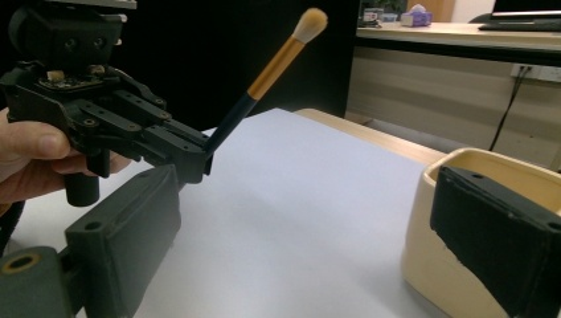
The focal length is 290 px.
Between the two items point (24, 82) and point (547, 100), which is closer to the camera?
point (24, 82)

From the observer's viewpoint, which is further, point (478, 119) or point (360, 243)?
point (478, 119)

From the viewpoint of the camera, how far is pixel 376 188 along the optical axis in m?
0.38

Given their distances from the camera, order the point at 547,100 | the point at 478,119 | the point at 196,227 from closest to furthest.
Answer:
the point at 196,227 → the point at 547,100 → the point at 478,119

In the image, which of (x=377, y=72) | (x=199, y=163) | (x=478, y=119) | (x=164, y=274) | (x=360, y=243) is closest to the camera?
(x=199, y=163)

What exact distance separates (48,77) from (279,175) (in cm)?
29.3

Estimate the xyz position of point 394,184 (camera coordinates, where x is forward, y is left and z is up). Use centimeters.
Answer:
(39.0, -15.6, -3.6)

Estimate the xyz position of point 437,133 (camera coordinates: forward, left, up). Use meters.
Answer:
(1.465, -0.805, 0.128)

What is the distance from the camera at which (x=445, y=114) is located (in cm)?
140.3

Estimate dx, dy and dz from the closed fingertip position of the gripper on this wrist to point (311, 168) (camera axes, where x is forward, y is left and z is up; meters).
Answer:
(0.323, -0.039, -0.010)

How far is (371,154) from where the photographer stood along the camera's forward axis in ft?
1.53

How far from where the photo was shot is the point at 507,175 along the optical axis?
226 millimetres

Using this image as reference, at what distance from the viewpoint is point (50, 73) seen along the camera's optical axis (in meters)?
0.17

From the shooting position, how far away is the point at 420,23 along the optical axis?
162.0 centimetres

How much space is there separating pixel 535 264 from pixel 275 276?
23.3cm

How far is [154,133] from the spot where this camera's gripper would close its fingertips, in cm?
10.0

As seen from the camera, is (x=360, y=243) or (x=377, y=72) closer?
(x=360, y=243)

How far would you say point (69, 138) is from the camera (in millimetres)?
166

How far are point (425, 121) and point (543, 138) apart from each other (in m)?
0.47

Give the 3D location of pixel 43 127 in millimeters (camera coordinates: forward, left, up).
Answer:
(164, 137, 17)

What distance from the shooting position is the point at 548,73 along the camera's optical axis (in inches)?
42.35

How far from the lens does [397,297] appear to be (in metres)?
0.24

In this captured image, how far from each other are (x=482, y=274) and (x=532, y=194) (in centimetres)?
19.6

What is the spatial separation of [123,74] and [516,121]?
149.4cm

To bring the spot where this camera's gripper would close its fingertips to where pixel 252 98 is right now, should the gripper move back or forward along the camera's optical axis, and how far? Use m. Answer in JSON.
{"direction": "forward", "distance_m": 0.029}

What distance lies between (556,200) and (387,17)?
6.647ft

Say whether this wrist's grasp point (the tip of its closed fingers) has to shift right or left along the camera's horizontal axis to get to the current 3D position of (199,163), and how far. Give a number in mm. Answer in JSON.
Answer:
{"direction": "left", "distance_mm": 55}
